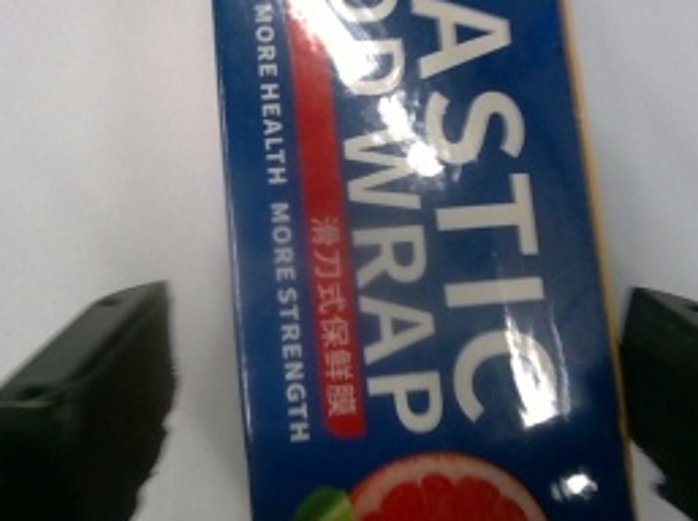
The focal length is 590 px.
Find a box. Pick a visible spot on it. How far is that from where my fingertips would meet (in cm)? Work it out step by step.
Where the fingertips would meet: pixel (379, 327), depth ~ 11.2 cm
Box: pixel (425, 305), depth ~ 8.5 cm
Forward = object depth - fingertip depth = 8.5 - 11.2 = -2.7 cm
Right of the fingertips ~ 0.4 cm
Down from the fingertips ~ -0.5 cm
Total distance = sqrt(forward**2 + right**2 + down**2) = sqrt((-2.7)**2 + 0.4**2 + (-0.5)**2) = 2.8 cm
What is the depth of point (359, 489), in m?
0.081
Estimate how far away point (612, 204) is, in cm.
13.9
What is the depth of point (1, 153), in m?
0.131
